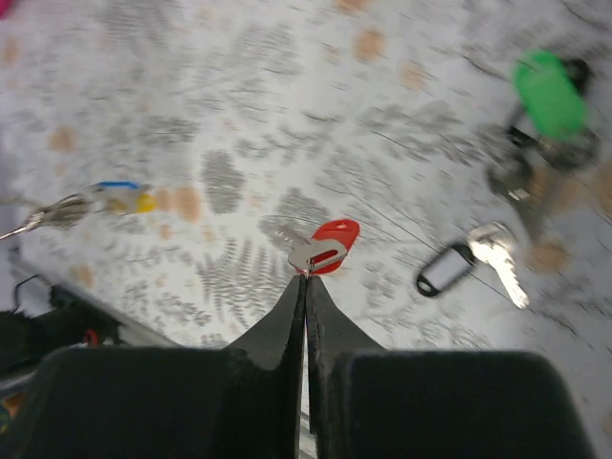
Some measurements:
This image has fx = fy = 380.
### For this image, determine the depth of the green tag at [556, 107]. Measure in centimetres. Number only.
19.2

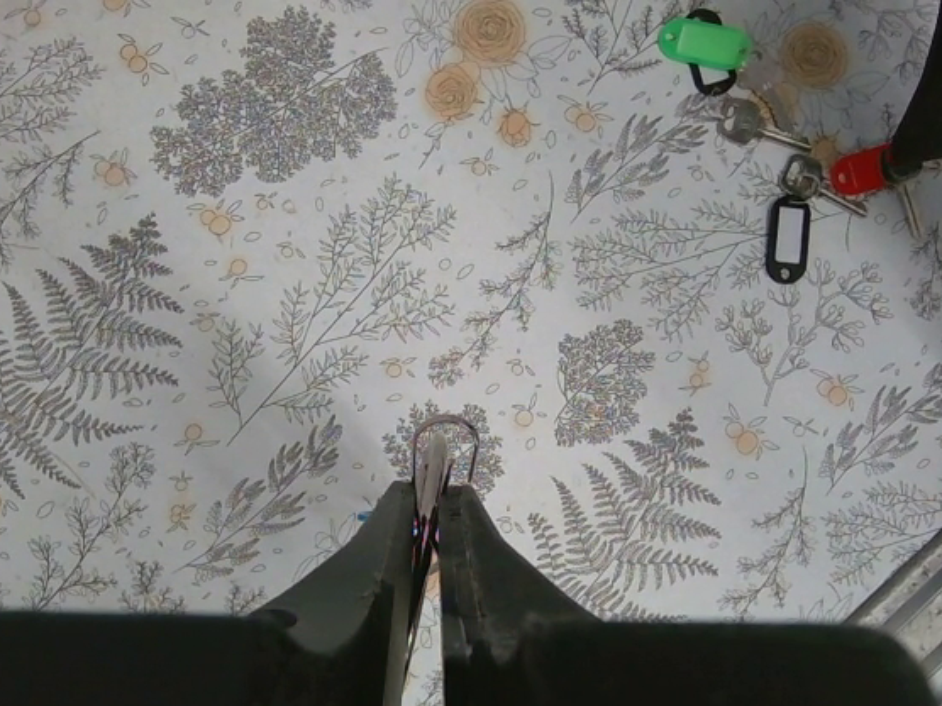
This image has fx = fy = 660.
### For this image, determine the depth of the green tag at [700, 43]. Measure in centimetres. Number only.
35.3

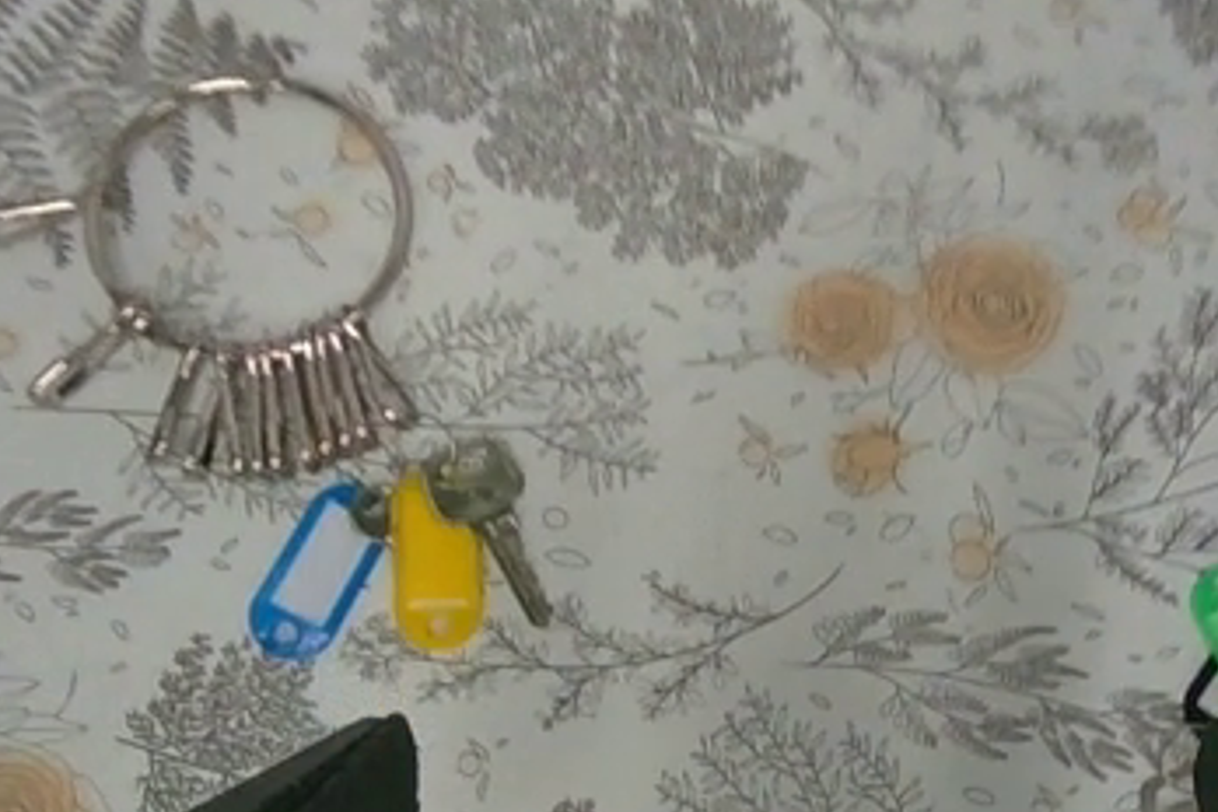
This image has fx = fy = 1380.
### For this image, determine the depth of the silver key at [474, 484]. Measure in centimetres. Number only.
35.8

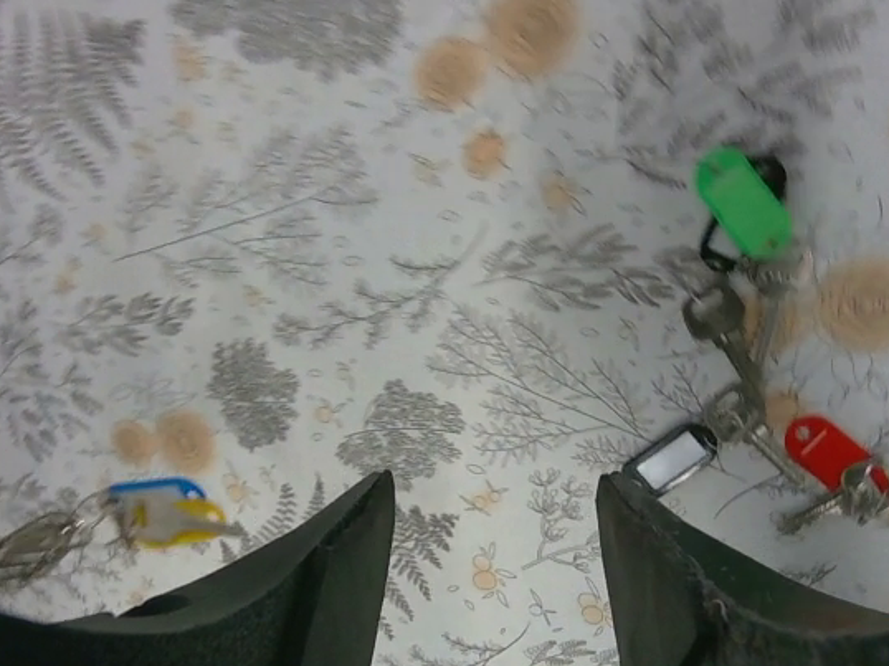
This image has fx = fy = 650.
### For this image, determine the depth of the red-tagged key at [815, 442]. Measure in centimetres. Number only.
27.6

